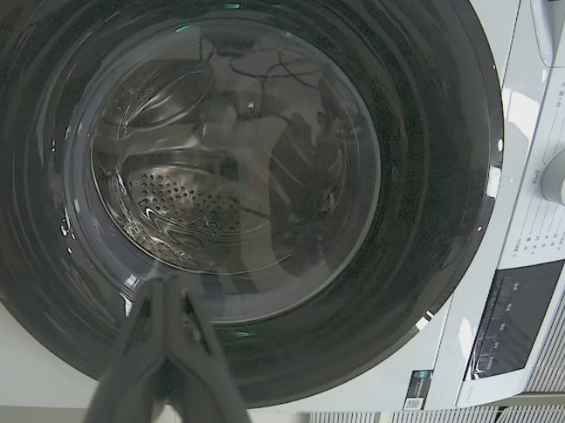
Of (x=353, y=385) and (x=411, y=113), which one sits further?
(x=353, y=385)

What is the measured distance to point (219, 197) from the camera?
15.64 inches

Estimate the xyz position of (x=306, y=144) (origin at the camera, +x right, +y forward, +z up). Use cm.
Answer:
(1.9, 38.1, 5.8)

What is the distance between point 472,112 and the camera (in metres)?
0.351

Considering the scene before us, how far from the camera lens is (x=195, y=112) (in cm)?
36.2

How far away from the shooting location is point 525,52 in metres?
0.367

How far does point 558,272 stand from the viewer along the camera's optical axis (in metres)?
0.465

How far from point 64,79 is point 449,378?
47.4 centimetres

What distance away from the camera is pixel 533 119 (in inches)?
15.47

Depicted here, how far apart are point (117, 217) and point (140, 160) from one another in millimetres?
64

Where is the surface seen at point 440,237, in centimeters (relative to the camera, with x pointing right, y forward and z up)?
(12.5, 38.7, -2.1)

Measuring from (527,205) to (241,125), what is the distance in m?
0.260

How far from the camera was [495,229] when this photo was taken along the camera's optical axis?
0.429 m

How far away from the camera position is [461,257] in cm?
39.5

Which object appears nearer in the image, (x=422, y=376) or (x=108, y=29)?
(x=108, y=29)

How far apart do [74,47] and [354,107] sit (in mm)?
225
